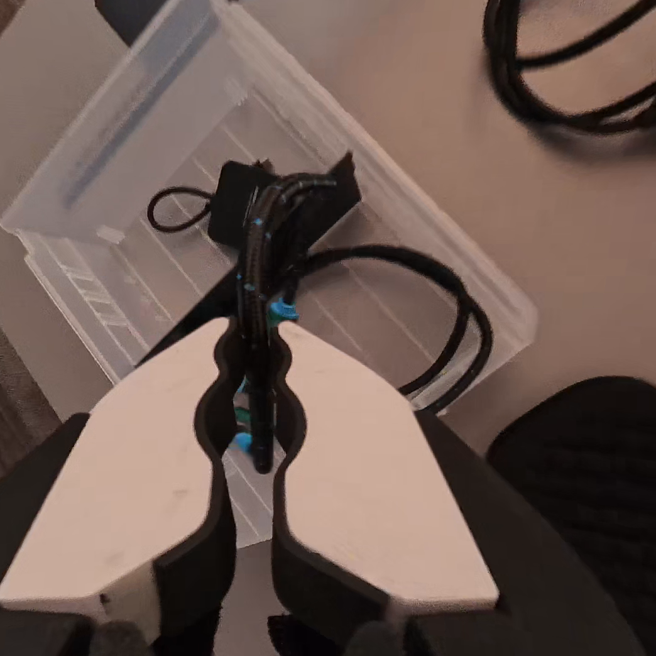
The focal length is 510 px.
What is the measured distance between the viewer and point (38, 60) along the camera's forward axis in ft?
1.513

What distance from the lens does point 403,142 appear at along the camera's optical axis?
1.254ft

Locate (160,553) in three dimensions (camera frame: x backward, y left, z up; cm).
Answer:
(-6.4, 2.3, -3.1)

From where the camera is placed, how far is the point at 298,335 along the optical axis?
11.9cm

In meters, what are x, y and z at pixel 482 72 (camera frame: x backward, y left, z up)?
(-0.372, -0.100, 0.170)

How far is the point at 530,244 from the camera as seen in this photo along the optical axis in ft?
1.185

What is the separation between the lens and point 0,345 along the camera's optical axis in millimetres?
1348

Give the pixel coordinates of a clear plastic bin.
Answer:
(114, 124)

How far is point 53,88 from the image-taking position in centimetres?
45.5

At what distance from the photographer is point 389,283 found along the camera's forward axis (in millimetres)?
379

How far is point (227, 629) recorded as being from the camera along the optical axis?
0.395 meters

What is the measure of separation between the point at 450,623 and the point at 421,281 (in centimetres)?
32.3
